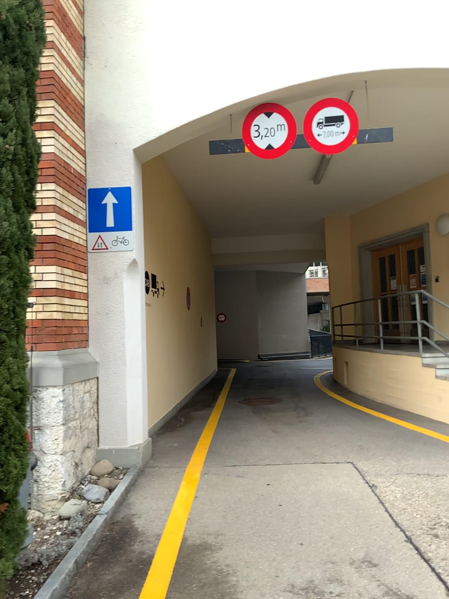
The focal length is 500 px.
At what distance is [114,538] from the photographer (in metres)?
3.58

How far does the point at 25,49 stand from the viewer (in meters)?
2.74

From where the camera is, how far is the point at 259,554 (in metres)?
3.25

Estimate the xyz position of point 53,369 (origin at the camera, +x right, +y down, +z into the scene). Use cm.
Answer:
(-149, 67, 436)

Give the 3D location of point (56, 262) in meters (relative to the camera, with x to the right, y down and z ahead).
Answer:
(-1.55, -0.29, 4.59)

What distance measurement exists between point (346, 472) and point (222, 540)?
5.44 ft

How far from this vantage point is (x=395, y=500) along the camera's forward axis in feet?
13.1

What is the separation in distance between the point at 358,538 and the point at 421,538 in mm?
424

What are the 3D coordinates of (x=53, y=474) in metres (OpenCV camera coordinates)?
(-1.48, 1.59, 4.32)

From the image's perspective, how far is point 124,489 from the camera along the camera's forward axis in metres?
4.43

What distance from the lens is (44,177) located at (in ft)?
14.8

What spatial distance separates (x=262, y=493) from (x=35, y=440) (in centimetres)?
200

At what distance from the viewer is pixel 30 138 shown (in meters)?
2.76

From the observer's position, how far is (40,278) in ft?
14.7

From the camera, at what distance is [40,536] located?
348cm
